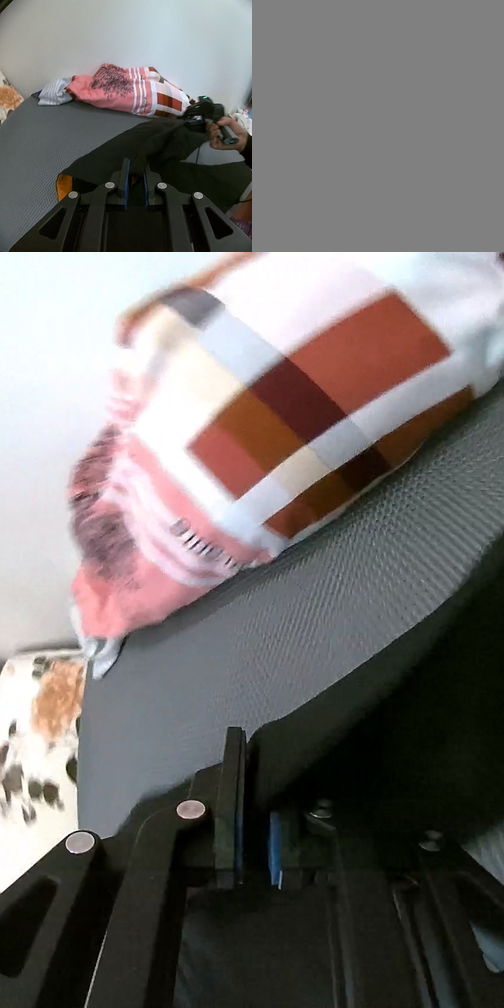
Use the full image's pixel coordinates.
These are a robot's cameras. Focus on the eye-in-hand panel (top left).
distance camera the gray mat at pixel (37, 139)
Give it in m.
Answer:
0.259 m
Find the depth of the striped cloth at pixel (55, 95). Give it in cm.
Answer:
39.9 cm
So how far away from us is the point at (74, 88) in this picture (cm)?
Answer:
41.7 cm
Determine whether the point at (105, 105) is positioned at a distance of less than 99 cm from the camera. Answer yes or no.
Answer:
Yes
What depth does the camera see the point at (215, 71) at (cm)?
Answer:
63.7 cm
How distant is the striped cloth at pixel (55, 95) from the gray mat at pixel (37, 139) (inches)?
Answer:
8.4 in
